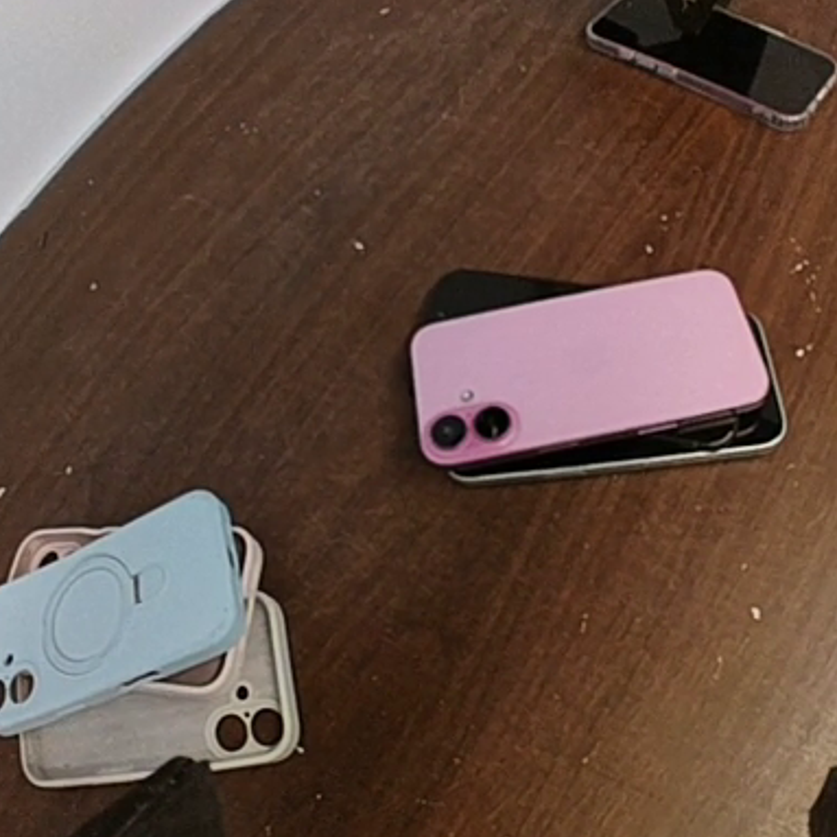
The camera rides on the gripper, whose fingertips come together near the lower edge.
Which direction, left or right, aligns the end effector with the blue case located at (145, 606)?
Left, as far as I can tell.

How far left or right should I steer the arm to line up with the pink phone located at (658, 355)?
Roughly 5.8 centimetres to the right.

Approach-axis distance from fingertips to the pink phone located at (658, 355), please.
Estimated 22.5 centimetres.

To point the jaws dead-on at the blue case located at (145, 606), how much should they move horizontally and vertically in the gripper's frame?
It's 15.3 centimetres to the left and 8.9 centimetres down.

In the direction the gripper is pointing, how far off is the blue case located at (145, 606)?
Looks like 15.3 centimetres.

